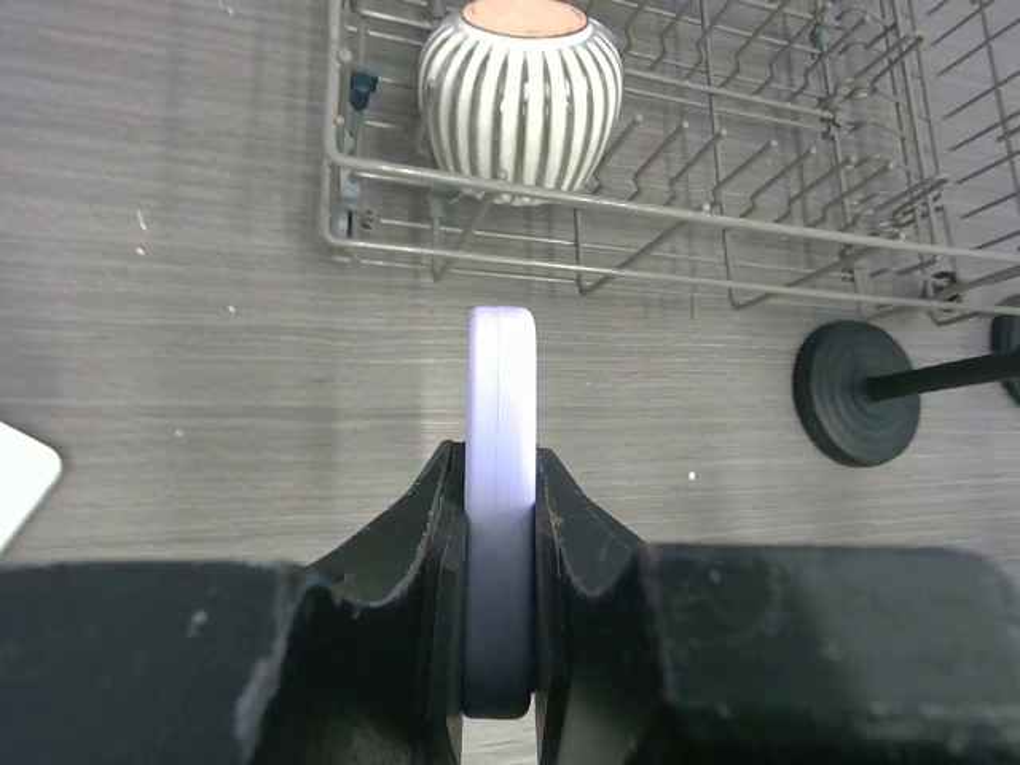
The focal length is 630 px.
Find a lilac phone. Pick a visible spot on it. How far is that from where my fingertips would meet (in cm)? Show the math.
Where the fingertips would meet: pixel (497, 462), depth ≈ 14.9 cm
Lilac phone: pixel (498, 383), depth ≈ 11.4 cm
Ahead = object depth − fingertip depth = 11.4 − 14.9 = -3.5 cm
Right of the fingertips ≈ 0.1 cm
Down from the fingertips ≈ -1.9 cm
Distance = √(ahead² + right² + down²) = √((-3.5)² + 0.1² + (-1.9)²) = 4.0 cm
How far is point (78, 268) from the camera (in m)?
0.323
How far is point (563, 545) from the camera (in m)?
0.086
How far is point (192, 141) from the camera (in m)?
0.352
